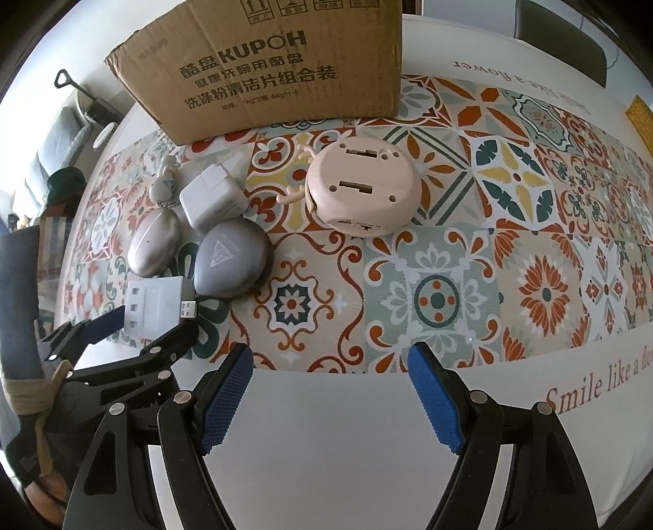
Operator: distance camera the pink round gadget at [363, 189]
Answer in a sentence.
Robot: The camera sees the pink round gadget at [363, 189] at a depth of 13.4 centimeters.
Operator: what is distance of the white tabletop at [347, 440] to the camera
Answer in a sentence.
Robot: The white tabletop at [347, 440] is at a depth of 13.3 centimeters.
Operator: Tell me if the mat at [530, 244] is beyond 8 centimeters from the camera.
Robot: yes
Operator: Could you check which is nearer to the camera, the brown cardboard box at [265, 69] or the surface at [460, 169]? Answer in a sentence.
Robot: Of the two, the brown cardboard box at [265, 69] and the surface at [460, 169], the one nearest the camera is the brown cardboard box at [265, 69].
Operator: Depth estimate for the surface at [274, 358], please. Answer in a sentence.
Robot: From the lens, the surface at [274, 358] is about 15.1 centimeters away.
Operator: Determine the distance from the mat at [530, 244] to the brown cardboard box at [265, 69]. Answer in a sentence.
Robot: The estimated distance from the brown cardboard box at [265, 69] to the mat at [530, 244] is 23.2 centimeters.
